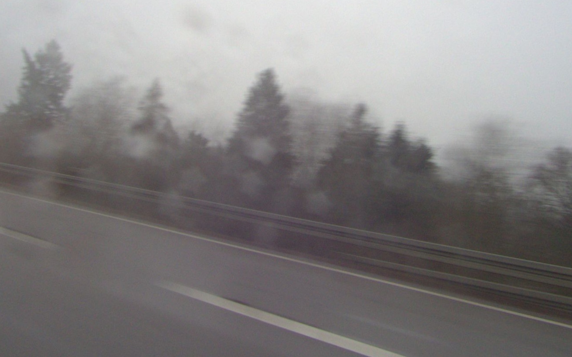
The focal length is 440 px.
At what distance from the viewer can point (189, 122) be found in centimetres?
2700

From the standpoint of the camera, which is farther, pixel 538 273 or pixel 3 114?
pixel 3 114

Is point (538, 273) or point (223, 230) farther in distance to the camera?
point (223, 230)

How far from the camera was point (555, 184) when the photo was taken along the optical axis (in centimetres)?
2050

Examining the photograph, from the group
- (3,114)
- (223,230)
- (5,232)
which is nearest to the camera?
(5,232)

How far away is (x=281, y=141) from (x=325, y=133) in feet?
9.87

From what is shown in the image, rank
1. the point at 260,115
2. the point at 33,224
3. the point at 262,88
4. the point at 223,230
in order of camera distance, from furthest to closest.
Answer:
the point at 262,88 → the point at 260,115 → the point at 223,230 → the point at 33,224

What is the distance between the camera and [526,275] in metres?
7.39

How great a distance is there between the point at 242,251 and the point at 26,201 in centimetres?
677

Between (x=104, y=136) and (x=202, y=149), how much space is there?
13184 millimetres

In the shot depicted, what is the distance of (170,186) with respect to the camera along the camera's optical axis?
28.3m

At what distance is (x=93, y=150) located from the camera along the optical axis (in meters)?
19.2

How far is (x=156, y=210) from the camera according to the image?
81.1ft

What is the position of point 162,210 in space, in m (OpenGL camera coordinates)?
(-7.13, -1.80, -24.72)

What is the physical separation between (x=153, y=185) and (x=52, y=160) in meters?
6.19

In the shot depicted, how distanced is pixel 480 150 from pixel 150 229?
18558 mm

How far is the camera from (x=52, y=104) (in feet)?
209

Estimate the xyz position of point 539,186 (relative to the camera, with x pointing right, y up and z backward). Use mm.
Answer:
(12342, -367, -22043)

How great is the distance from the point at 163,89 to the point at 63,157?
43828mm

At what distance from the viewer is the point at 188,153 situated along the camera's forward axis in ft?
89.5

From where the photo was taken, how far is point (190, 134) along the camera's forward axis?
2712cm

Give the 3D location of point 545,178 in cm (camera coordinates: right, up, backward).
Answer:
(1159, 2, -2029)

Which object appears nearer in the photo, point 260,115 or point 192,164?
point 260,115
